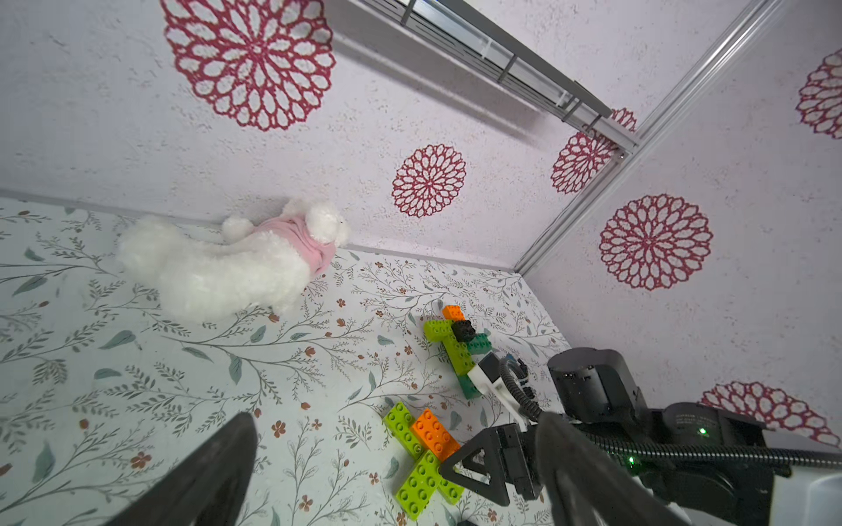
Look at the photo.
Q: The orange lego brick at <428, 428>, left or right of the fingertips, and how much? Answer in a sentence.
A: The arm's lateral step to align the jaws with the orange lego brick at <428, 428> is 1.5 in right.
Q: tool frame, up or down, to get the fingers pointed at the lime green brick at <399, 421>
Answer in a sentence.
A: For pointing at the lime green brick at <399, 421>, the required vertical shift in the end effector's frame is down.
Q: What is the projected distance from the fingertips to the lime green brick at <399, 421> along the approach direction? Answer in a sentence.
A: For the fingertips to be even with the lime green brick at <399, 421>, the arm must advance 8.2 in.
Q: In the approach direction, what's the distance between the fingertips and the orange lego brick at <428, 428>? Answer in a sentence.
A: In the pointing direction, the distance still to close between the jaws and the orange lego brick at <428, 428> is 7.9 in.
